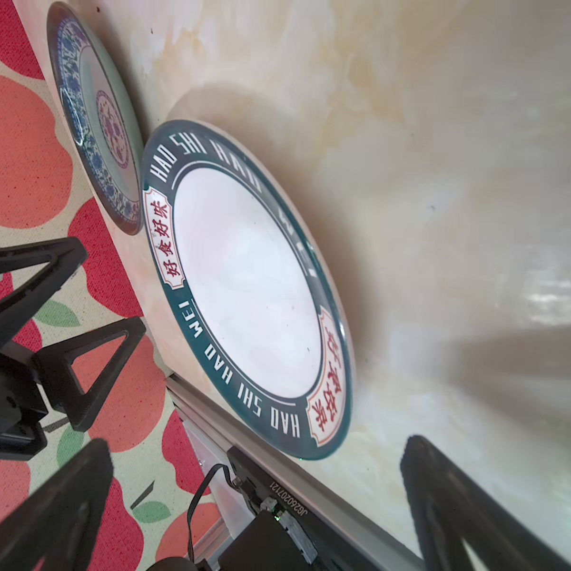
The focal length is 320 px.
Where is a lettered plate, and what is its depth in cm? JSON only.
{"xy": [239, 264], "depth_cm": 18.3}
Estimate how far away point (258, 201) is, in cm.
13.5
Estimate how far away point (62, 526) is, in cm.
7.3
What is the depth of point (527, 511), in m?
0.102
